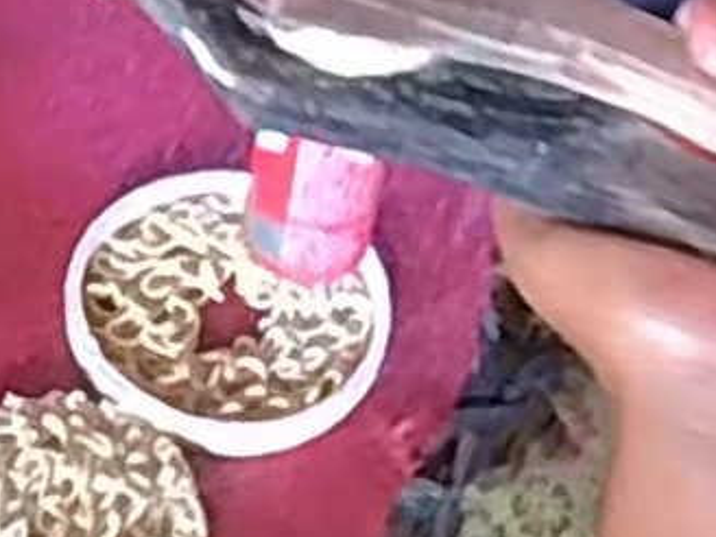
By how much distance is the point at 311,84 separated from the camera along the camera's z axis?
0.369m

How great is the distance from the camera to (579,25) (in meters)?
0.361

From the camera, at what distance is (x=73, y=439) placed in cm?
40.5

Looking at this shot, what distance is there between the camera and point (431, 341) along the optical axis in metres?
0.448

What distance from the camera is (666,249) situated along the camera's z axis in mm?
348

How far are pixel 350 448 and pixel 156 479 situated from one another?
0.179ft

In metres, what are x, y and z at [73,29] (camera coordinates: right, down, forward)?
(-0.087, -0.073, 0.479)

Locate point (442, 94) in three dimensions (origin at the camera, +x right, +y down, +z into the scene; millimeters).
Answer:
(19, -40, 371)

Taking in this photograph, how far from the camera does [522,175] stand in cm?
36.0

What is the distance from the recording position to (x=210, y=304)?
44.6 cm

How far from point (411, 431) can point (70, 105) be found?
14.2cm

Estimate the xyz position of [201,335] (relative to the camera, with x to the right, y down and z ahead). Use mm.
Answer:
(-44, 19, 443)

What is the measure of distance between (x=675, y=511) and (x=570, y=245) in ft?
0.200

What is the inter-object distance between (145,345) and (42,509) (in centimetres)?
5.8

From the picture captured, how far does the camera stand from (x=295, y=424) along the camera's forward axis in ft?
1.379

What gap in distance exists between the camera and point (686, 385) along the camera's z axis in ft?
1.116
